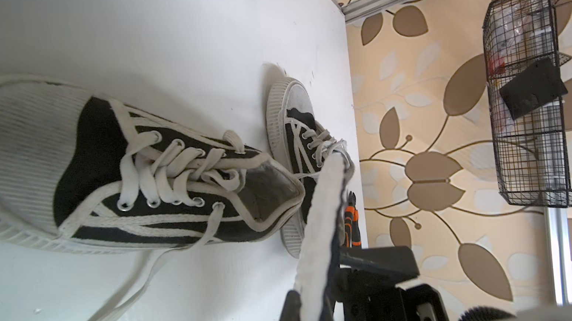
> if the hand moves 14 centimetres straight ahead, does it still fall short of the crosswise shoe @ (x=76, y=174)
No
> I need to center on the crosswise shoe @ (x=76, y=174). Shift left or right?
Left
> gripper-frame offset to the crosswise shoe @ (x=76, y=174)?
12.9 centimetres to the left / 2.1 centimetres up / 5.9 centimetres forward
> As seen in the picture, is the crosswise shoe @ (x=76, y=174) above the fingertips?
Yes
